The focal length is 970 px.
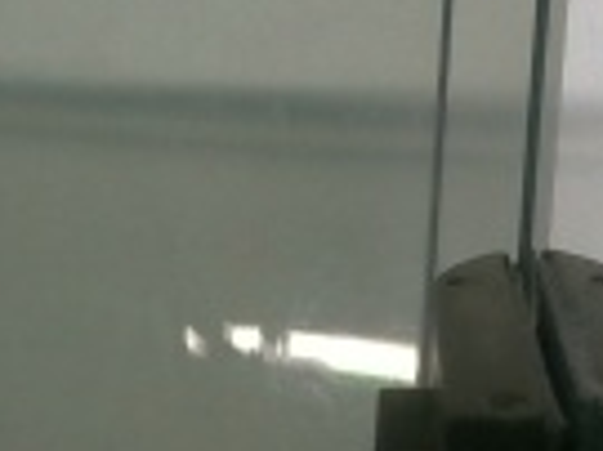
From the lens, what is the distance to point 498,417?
7.7cm

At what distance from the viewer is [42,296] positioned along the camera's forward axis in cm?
18.8

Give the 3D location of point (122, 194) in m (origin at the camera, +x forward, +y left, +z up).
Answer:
(0.184, 0.032, 0.005)

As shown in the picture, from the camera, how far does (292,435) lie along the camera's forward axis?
16.7 centimetres

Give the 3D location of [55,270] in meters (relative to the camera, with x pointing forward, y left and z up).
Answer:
(0.188, 0.045, -0.009)

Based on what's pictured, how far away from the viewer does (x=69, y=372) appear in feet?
0.604

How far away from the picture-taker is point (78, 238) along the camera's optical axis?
7.36 inches

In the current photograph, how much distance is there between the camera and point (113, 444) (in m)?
0.179

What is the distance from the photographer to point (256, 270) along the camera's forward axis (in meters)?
0.173

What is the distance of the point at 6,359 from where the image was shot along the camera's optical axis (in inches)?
7.45

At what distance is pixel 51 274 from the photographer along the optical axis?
0.188 metres
